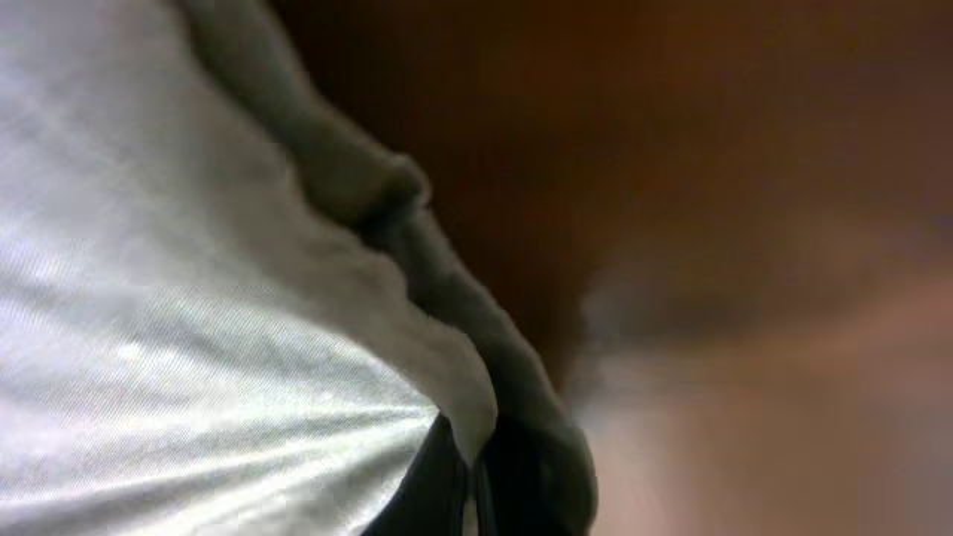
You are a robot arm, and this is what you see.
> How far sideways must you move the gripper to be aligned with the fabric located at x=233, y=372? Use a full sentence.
The side-to-side move that centers the gripper on the fabric located at x=233, y=372 is 4.5 centimeters to the left.
